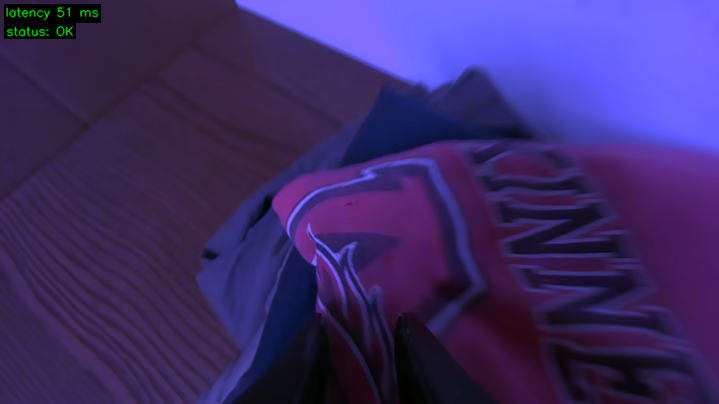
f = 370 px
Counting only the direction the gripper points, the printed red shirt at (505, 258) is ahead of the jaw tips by 3.9 cm.
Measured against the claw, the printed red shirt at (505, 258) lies right.
